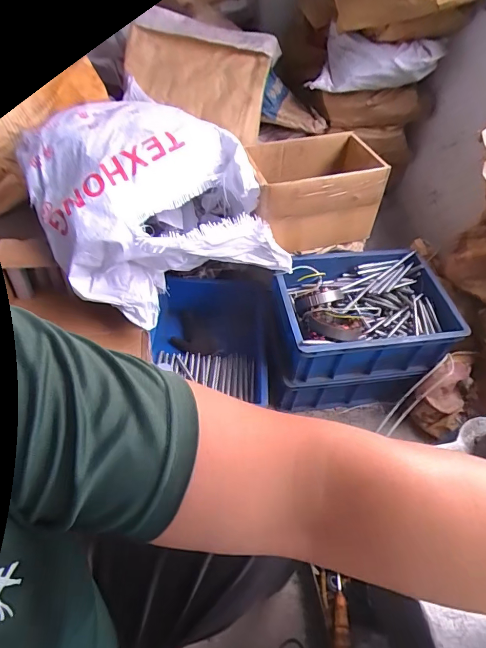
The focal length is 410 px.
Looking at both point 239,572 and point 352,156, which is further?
point 352,156

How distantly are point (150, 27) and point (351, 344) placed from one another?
128.7 centimetres

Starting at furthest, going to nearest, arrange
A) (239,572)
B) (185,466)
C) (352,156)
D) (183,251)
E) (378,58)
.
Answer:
1. (378,58)
2. (352,156)
3. (183,251)
4. (239,572)
5. (185,466)

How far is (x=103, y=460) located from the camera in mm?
228

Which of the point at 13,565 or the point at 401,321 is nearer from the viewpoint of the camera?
the point at 13,565

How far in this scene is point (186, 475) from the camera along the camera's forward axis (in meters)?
0.236

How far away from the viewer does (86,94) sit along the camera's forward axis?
1.379 m

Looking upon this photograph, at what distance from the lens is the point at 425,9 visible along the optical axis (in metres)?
1.177

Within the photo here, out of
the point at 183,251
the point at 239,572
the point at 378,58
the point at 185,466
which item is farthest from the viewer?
the point at 378,58

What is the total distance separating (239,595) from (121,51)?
1.758 meters

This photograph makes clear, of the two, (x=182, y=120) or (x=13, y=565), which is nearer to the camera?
(x=13, y=565)

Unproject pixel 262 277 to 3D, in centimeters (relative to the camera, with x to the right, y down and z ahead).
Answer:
(5.4, -13.3, 116.1)

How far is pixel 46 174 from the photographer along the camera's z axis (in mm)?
993

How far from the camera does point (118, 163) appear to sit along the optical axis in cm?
92.4

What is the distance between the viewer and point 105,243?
0.859 metres

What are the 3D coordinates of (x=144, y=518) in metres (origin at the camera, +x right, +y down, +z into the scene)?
(-0.057, 0.114, 0.239)

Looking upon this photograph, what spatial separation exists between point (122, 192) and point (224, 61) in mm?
680

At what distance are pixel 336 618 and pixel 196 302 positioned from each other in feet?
2.672

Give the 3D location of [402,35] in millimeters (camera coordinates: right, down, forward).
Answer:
(510, -921, 1310)

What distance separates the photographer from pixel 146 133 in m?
0.930

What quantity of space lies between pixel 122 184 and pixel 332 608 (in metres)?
0.980

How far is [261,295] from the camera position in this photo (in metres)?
1.196

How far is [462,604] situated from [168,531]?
0.592ft
